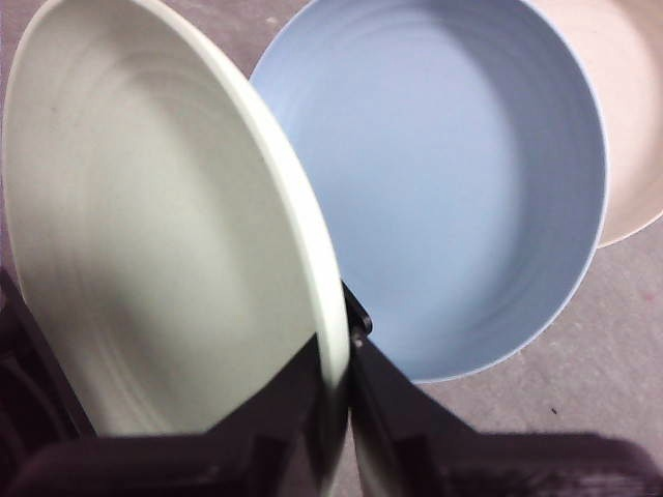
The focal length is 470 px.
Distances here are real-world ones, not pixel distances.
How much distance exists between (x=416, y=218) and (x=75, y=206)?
0.158 m

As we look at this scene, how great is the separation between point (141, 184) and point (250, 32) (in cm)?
27.0

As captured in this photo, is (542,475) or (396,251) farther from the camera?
(396,251)

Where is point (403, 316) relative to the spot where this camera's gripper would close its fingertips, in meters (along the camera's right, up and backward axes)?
(0.034, -0.009, -0.115)

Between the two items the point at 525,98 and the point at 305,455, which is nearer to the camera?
the point at 305,455

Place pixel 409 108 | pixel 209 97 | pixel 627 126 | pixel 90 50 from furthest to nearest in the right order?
pixel 627 126 > pixel 409 108 > pixel 90 50 > pixel 209 97

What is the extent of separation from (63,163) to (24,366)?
0.104 meters

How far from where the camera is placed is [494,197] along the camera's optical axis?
219 mm

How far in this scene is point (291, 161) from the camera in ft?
0.336

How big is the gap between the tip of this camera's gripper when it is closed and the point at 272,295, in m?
0.029

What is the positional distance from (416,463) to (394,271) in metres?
0.192

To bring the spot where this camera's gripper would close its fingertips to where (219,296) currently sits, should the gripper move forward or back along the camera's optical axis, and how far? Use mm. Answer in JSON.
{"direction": "forward", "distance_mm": 34}

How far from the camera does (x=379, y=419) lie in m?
0.082

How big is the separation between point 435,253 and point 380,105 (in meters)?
0.081

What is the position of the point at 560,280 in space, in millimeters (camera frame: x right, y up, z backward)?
(91, -13, -194)

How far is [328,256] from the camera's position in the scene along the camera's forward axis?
0.342ft

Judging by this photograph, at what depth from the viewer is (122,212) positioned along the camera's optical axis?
0.624 ft

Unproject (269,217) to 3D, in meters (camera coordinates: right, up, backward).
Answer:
(-0.021, 0.009, -0.140)

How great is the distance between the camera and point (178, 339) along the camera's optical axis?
7.31 inches

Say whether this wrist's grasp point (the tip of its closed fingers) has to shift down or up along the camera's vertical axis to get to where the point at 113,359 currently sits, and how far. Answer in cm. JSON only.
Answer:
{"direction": "down", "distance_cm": 2.4}

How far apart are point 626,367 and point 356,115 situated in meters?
0.280

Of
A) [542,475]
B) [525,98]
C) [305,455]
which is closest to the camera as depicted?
[542,475]

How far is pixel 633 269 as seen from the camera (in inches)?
16.09

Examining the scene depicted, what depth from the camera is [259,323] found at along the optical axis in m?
0.157

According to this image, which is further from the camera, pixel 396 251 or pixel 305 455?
pixel 396 251

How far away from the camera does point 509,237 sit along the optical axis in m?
0.216

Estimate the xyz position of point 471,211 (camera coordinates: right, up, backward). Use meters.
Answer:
(0.064, 0.018, -0.226)
